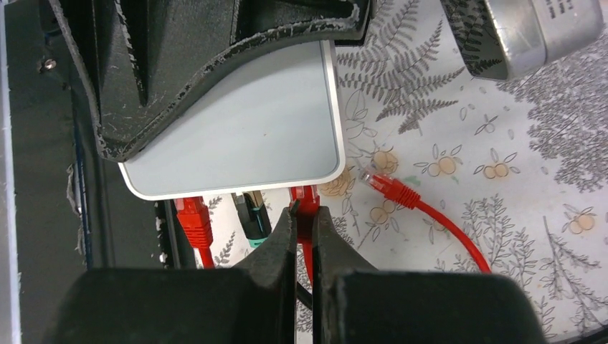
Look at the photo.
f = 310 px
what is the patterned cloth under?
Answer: the white device and the cables
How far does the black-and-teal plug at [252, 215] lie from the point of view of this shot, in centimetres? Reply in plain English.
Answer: Maybe 14.3 cm.
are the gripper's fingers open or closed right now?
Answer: the fingers look closed, pinched together at the tips.
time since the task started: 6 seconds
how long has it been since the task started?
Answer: 6 seconds
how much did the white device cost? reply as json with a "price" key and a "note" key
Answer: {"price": null, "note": "can't tell the price from the photo"}
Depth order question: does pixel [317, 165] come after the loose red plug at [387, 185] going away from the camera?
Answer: no
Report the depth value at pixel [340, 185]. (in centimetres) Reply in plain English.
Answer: Approximately 22.9 cm.
